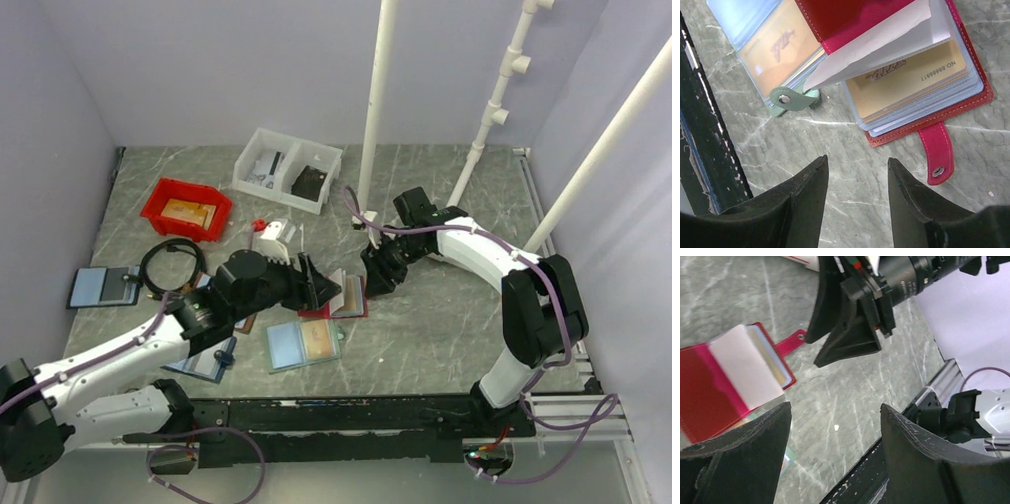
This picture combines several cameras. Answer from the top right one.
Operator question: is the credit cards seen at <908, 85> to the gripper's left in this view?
nope
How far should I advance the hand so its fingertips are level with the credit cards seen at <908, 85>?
about 6.3 cm
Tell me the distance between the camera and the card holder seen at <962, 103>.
about 18.6 cm
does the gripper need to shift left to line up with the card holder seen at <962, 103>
nope
